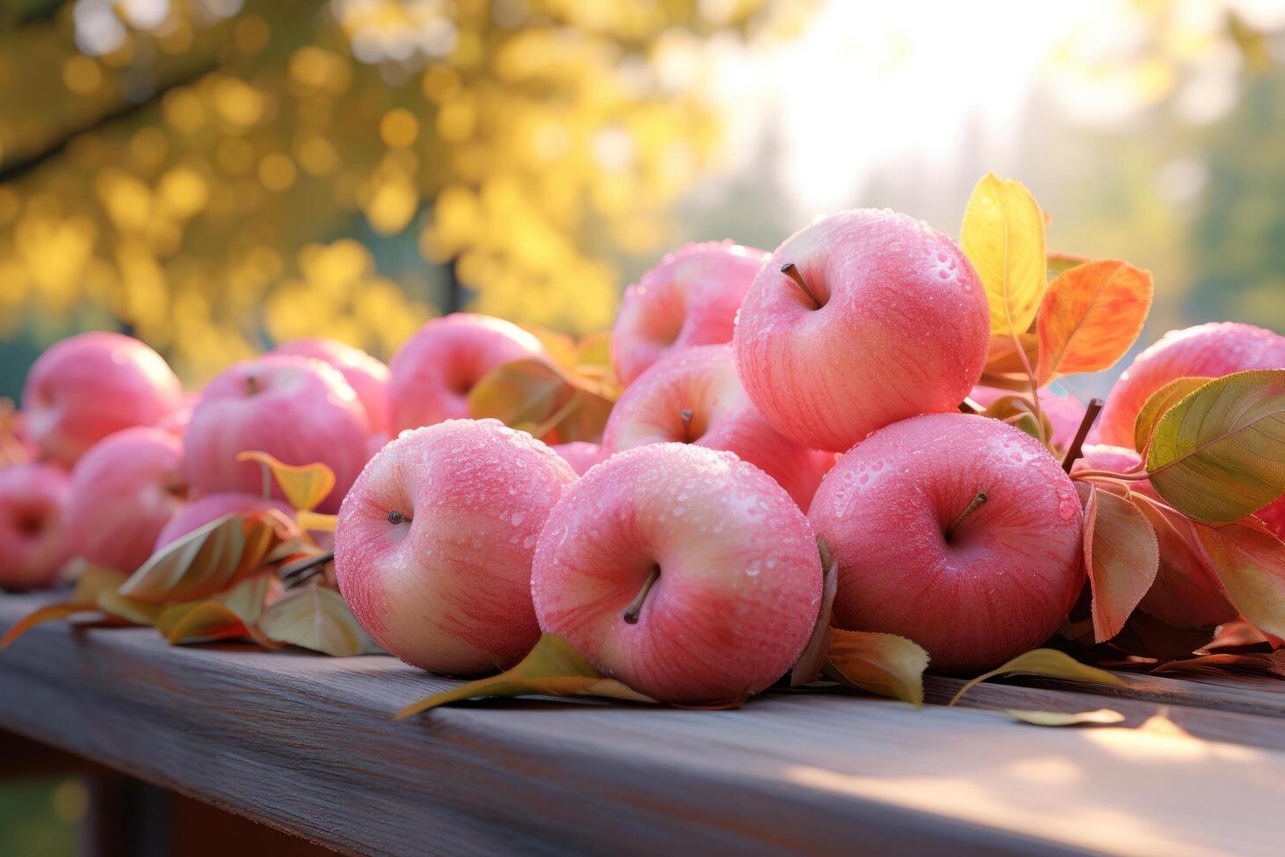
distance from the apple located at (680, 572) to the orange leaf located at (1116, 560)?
0.134 m
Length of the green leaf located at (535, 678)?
0.070 m
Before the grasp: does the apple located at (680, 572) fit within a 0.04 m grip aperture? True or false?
False
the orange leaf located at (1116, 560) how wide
0.022 m
